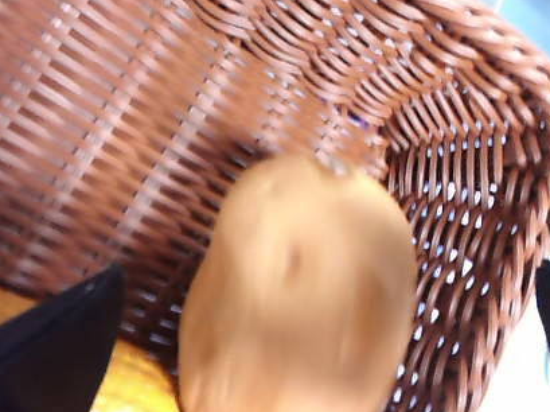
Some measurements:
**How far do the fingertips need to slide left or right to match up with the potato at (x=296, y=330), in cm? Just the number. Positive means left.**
1.1

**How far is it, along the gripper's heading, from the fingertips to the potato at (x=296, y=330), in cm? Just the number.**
4.9

